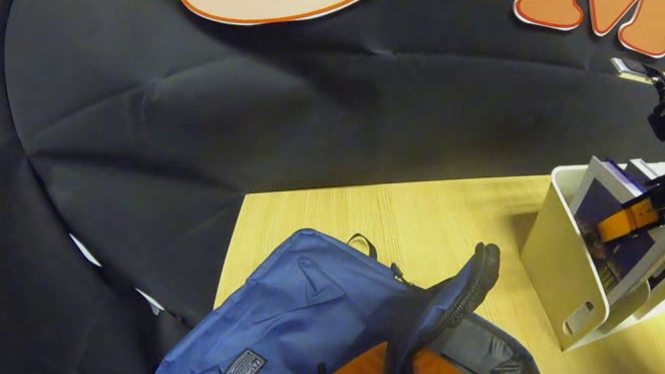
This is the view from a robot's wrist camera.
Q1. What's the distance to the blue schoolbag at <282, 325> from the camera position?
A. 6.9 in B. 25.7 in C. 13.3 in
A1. C

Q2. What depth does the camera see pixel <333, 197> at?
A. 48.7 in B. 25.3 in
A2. B

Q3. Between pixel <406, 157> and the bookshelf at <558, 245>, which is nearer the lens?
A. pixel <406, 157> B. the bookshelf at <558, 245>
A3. B

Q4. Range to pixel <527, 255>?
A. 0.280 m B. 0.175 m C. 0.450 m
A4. C

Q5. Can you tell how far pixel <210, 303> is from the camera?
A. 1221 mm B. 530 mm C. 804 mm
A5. C

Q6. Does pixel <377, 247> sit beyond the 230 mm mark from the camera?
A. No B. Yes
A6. B

